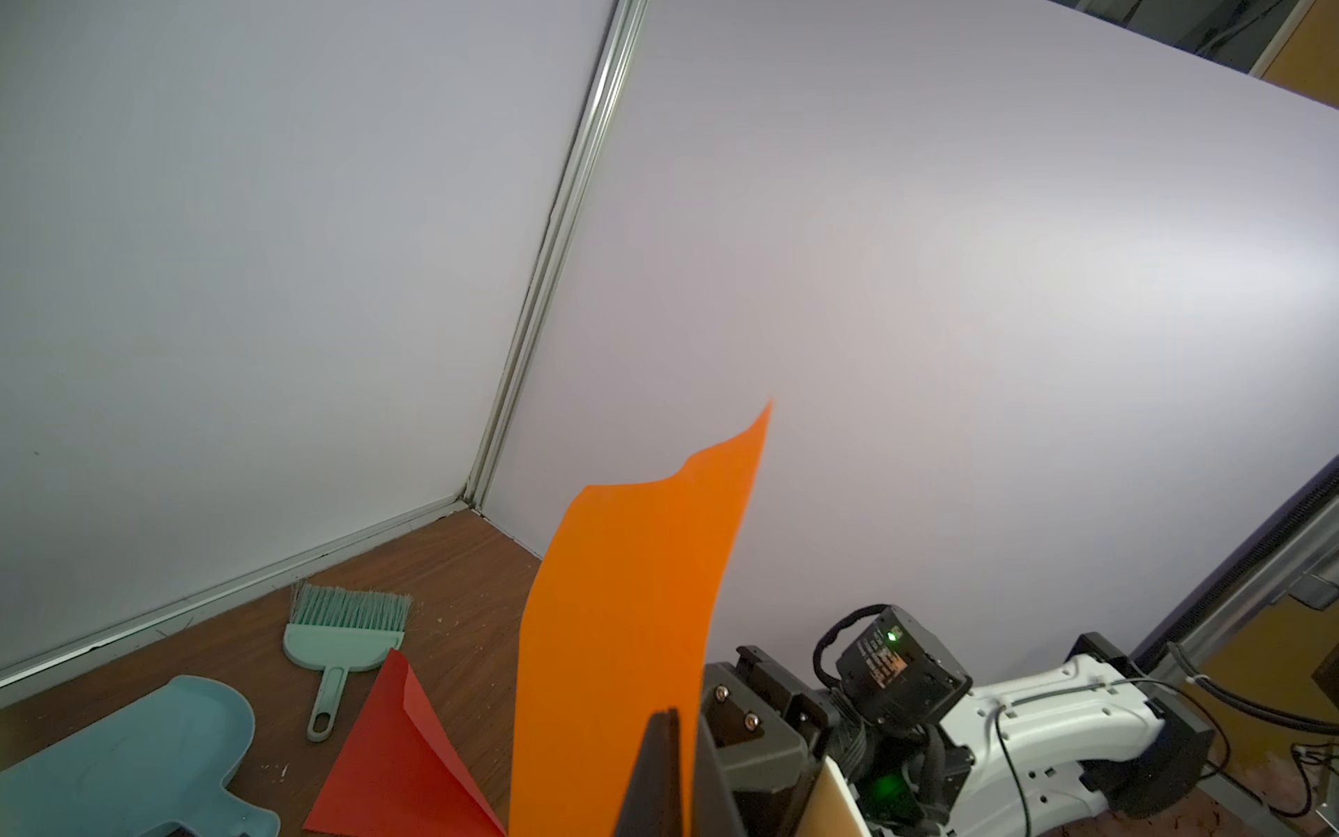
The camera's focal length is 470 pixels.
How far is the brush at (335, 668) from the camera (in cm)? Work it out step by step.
True span ≈ 17.0 cm
Edge pixels: (319, 741), (354, 591)
Span in the image = √((354 − 319)² + (741 − 591)²) = 154 px
Depth = focal length × true span / span in the image = 470 × 17.0 / 154 = 51.9 cm
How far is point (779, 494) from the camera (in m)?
0.717
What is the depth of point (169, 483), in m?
0.438
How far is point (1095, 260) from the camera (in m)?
0.552
